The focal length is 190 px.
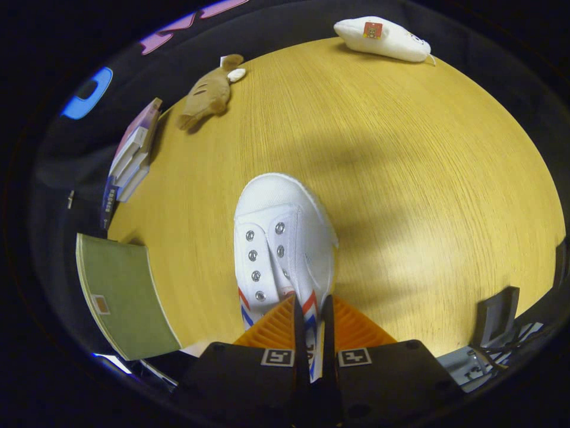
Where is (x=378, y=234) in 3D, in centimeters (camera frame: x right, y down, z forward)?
(8.7, 2.2, 16.8)

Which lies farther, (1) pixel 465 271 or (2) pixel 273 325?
(1) pixel 465 271

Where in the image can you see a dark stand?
(499, 315)

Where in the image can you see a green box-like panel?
(122, 294)

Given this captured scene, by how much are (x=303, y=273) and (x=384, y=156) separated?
0.16 m

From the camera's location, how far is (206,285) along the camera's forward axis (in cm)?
25.4

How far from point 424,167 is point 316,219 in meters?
0.14

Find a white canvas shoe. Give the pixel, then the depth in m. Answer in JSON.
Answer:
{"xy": [281, 238], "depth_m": 0.134}

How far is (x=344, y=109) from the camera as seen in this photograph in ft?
0.70

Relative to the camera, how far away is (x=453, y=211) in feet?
0.45

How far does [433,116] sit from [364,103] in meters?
0.09

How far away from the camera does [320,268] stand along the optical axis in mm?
125

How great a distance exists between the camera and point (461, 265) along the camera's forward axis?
122mm

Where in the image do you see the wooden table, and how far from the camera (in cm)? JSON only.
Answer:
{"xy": [407, 179], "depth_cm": 16.4}

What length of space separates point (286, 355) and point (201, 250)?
24.1 cm

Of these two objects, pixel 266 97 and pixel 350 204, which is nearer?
pixel 350 204

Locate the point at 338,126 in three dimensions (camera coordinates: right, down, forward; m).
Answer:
(0.061, -0.125, 0.211)

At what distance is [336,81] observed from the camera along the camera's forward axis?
0.762ft

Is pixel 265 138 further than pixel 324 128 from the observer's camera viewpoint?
Yes

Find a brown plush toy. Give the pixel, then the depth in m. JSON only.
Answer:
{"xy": [207, 96], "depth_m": 0.296}

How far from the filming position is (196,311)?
25.8 cm

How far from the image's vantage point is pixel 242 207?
164 millimetres
